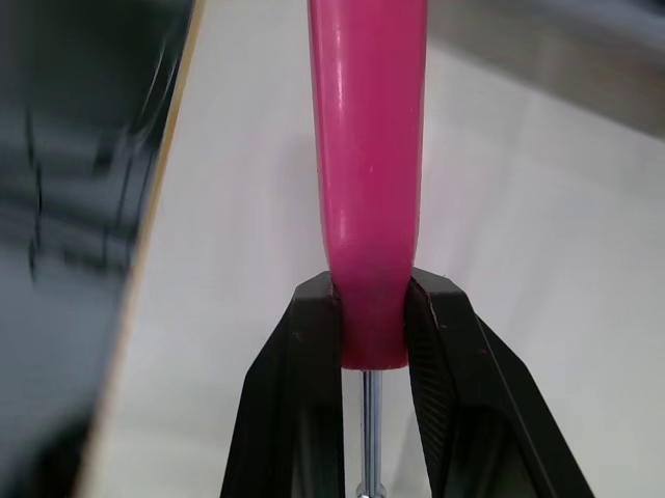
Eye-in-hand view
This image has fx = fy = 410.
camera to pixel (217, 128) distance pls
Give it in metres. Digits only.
0.123
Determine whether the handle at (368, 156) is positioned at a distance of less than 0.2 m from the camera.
Yes
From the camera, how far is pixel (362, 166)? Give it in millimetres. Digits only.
76
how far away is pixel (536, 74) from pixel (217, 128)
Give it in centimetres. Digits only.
9.5
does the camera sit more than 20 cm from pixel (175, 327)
No
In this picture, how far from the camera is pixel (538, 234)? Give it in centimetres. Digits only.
13.0
